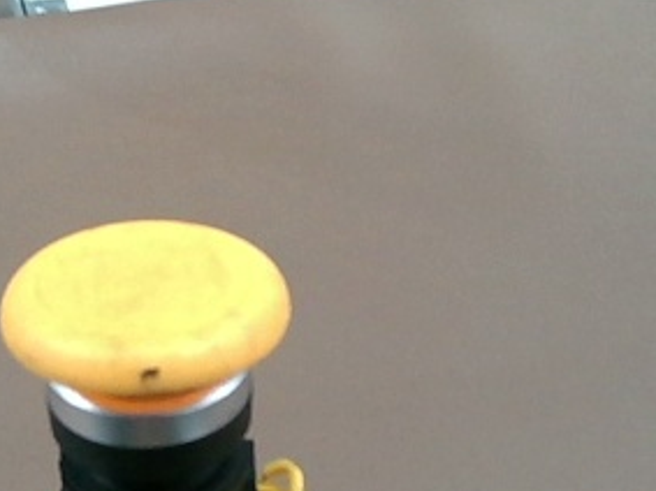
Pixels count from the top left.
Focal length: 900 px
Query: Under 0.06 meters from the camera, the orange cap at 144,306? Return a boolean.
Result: False
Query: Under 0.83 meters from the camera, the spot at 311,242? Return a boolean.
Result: True
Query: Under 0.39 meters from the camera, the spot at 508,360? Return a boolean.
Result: True
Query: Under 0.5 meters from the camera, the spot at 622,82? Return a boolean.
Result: True
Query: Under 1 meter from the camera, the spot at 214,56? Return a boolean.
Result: True
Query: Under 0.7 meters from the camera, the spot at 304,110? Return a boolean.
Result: True
